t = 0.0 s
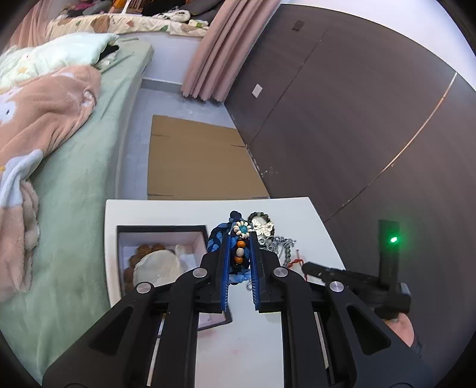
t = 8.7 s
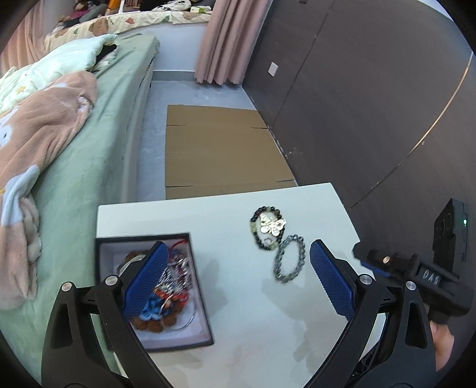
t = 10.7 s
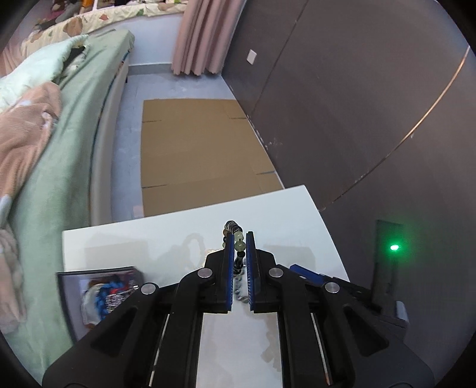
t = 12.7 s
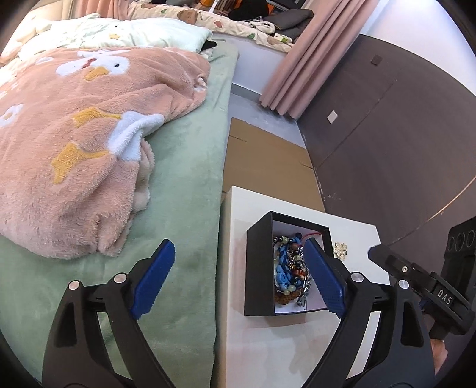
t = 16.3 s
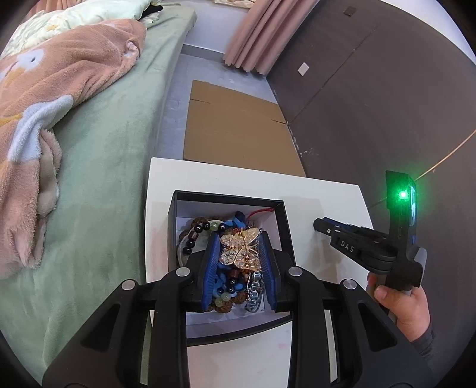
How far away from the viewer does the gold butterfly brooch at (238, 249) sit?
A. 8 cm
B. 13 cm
B.
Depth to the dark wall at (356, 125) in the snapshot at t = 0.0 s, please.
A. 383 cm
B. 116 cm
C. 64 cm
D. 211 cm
C.
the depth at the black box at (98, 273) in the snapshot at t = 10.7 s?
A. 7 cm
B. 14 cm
B.
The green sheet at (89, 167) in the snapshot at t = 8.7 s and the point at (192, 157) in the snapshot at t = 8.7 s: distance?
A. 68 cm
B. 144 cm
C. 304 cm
A.
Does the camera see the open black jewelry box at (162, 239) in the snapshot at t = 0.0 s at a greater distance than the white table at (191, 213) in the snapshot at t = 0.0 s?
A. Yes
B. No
B.
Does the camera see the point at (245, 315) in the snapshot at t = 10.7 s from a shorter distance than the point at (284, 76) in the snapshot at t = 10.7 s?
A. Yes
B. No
A.
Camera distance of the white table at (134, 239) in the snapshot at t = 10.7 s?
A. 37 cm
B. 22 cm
B.
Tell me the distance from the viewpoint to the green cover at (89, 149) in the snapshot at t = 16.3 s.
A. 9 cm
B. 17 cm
B.
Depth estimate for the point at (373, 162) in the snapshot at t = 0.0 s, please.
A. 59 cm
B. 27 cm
A.
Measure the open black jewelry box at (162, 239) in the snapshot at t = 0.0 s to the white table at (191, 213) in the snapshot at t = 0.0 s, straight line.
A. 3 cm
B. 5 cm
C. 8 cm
C.
